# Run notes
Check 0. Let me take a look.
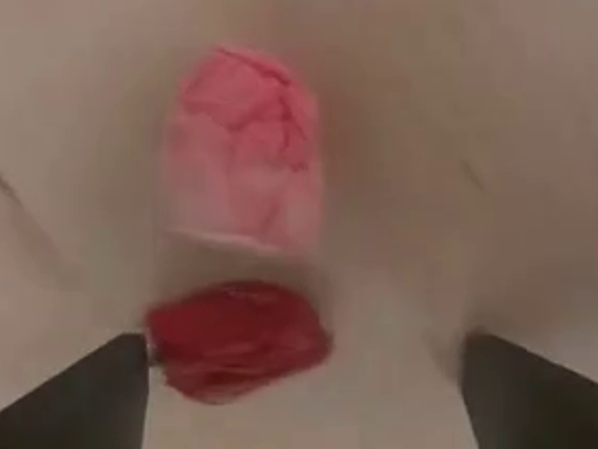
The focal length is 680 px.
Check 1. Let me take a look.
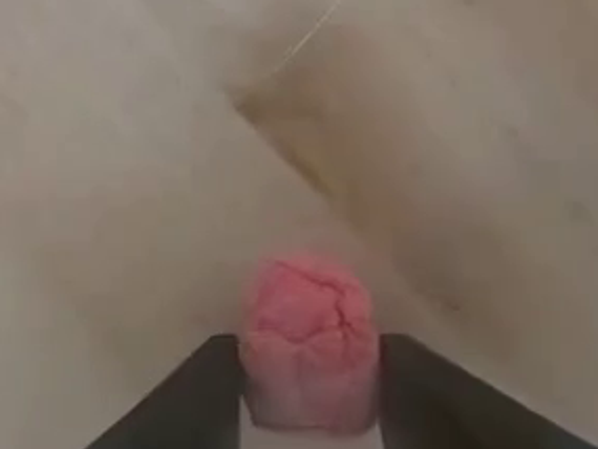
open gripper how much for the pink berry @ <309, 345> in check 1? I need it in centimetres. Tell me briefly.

The pink berry @ <309, 345> in check 1: about 2.0cm.

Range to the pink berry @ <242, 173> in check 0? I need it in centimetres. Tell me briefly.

Estimated at 9.4cm.

